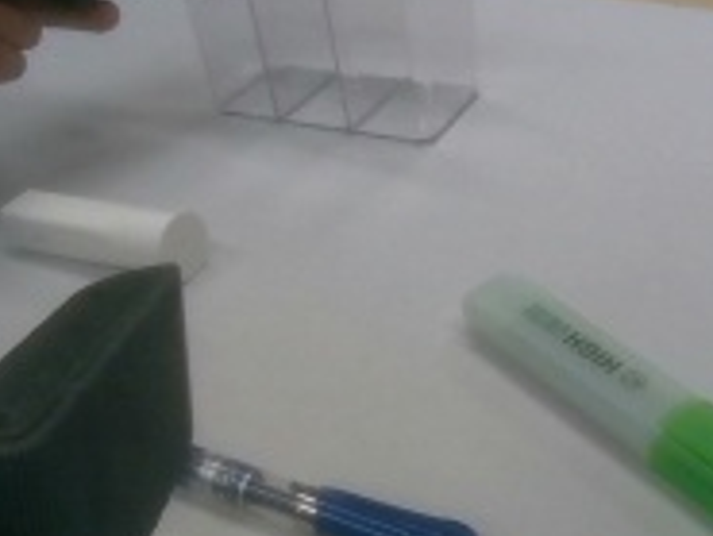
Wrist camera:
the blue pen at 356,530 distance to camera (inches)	8.2
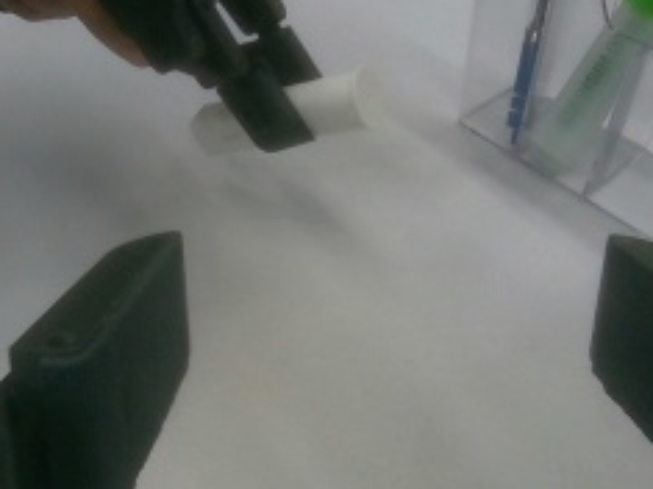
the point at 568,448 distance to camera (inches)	8.4
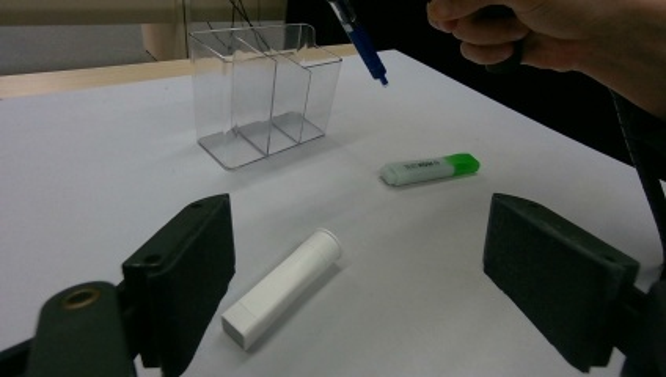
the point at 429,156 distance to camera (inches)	15.4
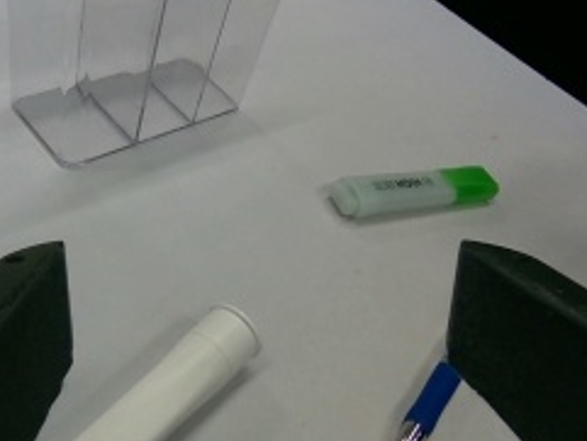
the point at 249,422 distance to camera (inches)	8.0
